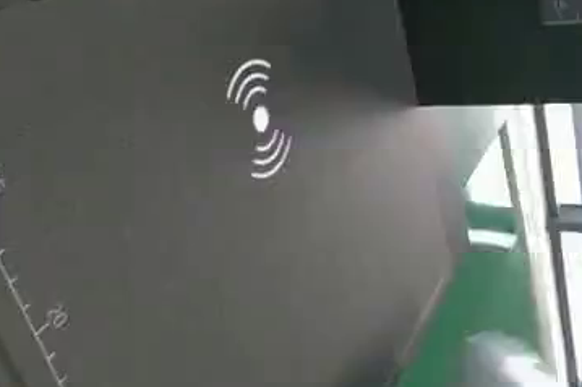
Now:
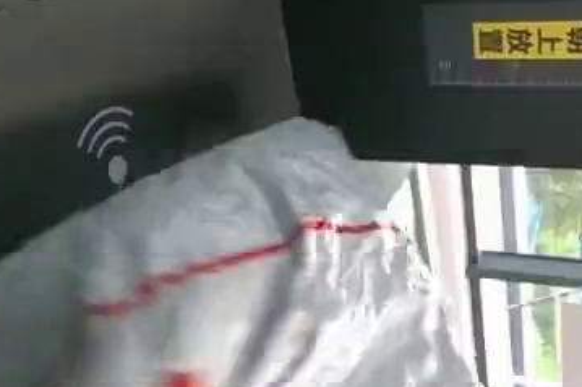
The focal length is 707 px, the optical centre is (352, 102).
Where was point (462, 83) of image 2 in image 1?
[578, 21]
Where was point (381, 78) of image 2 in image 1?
[494, 23]
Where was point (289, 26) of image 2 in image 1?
out of view
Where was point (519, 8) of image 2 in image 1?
out of view
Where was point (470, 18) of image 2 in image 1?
out of view
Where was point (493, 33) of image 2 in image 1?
out of view
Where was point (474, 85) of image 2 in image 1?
out of view
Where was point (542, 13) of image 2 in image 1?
out of view
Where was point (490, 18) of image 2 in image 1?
out of view
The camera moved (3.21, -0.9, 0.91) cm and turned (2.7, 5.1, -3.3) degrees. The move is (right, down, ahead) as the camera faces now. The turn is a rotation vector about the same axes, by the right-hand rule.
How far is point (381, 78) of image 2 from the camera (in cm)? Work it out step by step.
Match in image 1: (494, 23)
Lens distortion: small
Without the rotation = (494, 23) rotated by (-2.7, -5.1, 3.3) degrees = (432, 64)
Shift in x = 432 - 381 = 51 px
Pixels from centre = 432 - 352 = 80 px
Depth = (focal length · move right - pixels from centre · move ahead) / shift = (707 · 3.21 - 80 · 0.91) / 51 = (2269.47 - 72.8) / 51 = 2196.67 / 51 = 43.1 cm
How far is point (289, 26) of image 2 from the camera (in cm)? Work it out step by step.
Match in image 1: out of view, so can't triangulate
Estimated depth ≈ 44.4 cm
